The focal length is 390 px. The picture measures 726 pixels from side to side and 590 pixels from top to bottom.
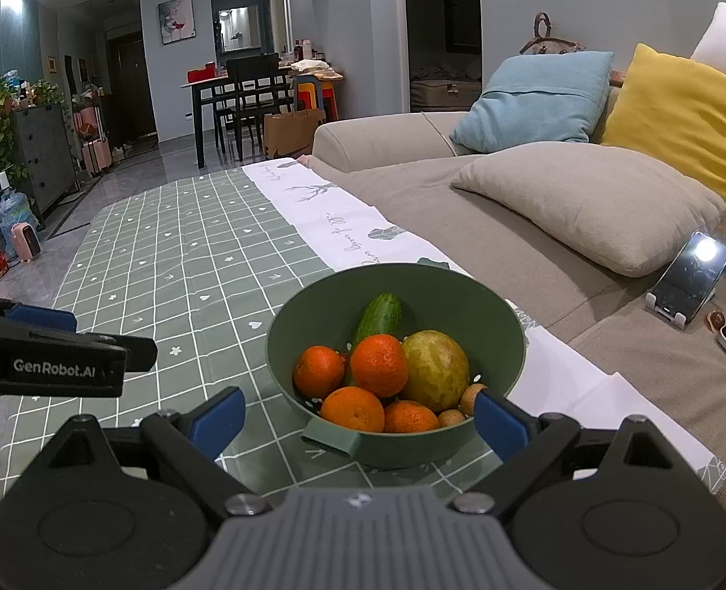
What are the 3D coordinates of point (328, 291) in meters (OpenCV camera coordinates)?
(-0.031, -0.003, 0.347)

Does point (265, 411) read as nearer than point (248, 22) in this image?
Yes

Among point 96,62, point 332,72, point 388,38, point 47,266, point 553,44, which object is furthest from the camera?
point 96,62

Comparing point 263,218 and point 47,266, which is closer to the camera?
point 263,218

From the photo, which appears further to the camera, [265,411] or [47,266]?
[47,266]

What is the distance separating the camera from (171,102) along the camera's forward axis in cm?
393.7

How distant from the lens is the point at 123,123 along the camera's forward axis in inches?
168.72

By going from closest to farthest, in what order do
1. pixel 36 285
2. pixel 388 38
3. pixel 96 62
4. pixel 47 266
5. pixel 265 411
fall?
pixel 265 411 → pixel 36 285 → pixel 47 266 → pixel 388 38 → pixel 96 62

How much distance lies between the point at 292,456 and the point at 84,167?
4.604m

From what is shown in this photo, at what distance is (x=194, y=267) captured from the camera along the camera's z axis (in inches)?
21.48

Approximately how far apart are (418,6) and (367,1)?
2287 mm

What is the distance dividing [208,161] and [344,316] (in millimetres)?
3184

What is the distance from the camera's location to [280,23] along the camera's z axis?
148.14 inches

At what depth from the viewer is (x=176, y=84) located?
3.841m

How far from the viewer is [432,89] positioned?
10.340 ft

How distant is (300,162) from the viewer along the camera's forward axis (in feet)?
3.550

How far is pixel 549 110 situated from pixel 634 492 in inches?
41.25

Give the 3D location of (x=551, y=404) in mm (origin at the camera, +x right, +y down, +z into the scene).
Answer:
(165, 95, 303)

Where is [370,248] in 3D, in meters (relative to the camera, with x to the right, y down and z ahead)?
(0.011, -0.067, 0.560)

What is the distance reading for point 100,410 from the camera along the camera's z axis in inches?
12.26

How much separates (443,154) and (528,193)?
1.830ft

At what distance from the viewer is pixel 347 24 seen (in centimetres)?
234.6

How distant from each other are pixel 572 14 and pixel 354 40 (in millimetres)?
1828
